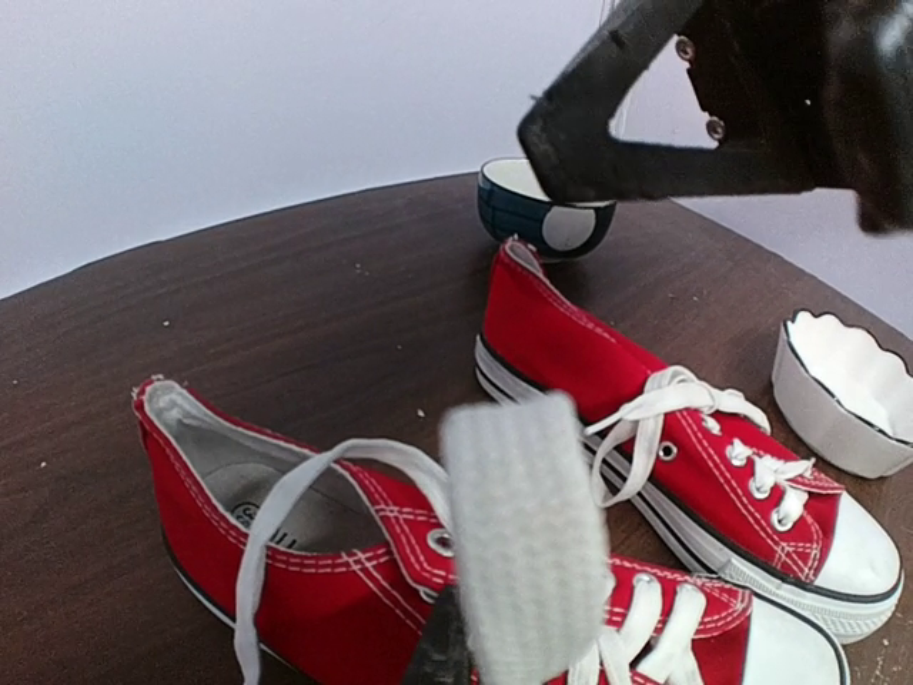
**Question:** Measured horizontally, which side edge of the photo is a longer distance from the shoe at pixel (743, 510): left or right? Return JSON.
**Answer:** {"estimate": "left"}

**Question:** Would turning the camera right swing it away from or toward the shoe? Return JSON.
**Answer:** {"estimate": "toward"}

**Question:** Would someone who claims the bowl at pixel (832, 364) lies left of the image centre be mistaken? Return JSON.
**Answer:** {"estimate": "yes"}

